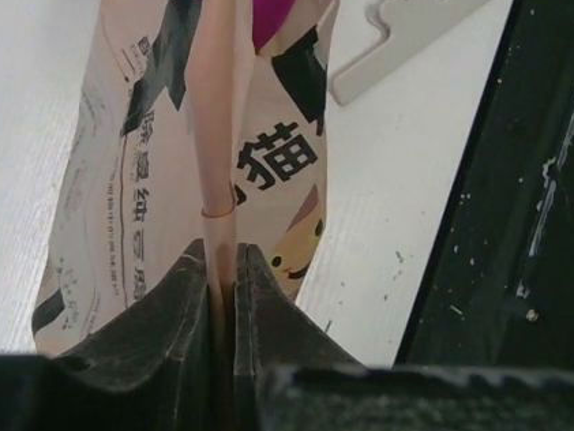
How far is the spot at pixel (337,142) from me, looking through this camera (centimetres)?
About 40.1 cm.
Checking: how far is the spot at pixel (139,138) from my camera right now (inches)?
Looks like 7.5 in.
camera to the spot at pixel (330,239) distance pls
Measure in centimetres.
Around 40.0 cm.
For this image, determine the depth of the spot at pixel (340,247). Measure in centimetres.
40.2 cm or so.
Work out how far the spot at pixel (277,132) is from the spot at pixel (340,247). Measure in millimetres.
Best guess: 204 mm.
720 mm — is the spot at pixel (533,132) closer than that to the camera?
yes
